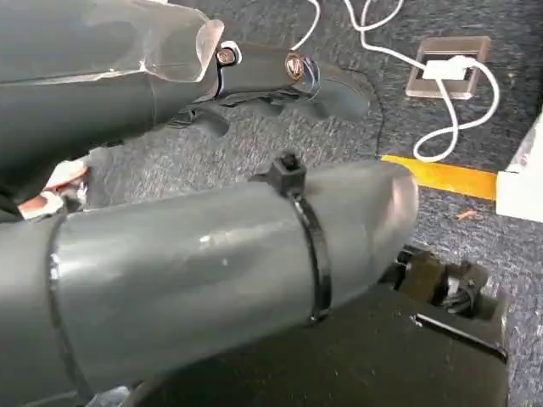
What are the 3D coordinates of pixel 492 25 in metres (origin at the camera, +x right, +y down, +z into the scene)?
(0.316, -0.255, 0.513)

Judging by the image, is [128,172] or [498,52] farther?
[128,172]

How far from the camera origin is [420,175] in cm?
51.4

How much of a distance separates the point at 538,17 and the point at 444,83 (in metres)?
0.140

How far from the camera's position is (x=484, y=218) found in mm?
465

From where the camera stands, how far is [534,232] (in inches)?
17.18

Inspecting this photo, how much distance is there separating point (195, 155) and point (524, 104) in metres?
0.565

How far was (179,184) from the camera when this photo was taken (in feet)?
2.477

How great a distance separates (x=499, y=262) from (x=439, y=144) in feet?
0.572

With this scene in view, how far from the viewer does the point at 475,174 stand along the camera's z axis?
0.477m

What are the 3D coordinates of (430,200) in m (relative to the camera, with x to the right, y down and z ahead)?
(0.220, -0.004, 0.501)

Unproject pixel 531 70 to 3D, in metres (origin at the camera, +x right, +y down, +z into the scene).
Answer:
(0.342, -0.175, 0.471)

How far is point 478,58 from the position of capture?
505mm

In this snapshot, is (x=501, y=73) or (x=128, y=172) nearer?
(x=501, y=73)

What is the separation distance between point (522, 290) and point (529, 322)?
0.037 metres

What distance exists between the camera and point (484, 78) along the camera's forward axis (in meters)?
0.499

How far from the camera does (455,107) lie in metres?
0.509

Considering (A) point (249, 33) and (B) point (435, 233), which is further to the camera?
(A) point (249, 33)

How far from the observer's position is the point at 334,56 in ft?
2.094

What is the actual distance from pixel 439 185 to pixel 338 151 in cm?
16.4

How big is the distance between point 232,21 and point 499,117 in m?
0.596
